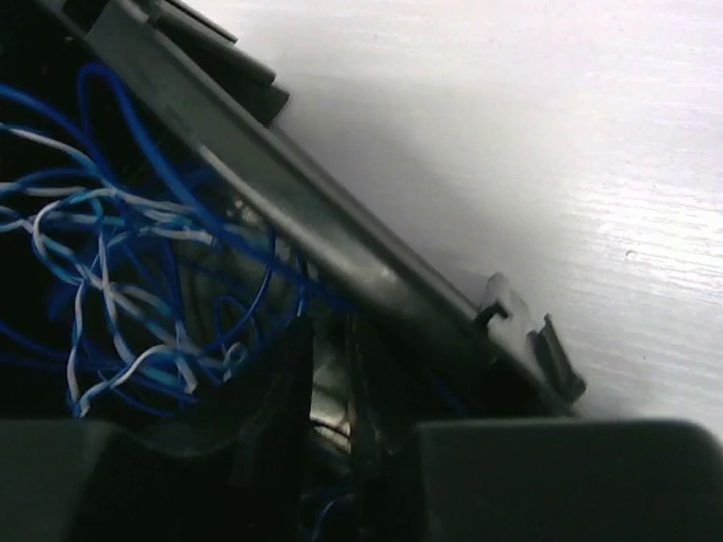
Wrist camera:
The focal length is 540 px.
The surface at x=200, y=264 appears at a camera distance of fifteen centimetres.
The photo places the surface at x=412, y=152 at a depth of fifteen centimetres.
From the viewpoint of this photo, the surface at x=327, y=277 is eight centimetres away.
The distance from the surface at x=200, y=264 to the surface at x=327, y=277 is nine centimetres.
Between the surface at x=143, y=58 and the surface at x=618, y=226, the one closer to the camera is the surface at x=143, y=58.
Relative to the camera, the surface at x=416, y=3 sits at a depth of fourteen centimetres.
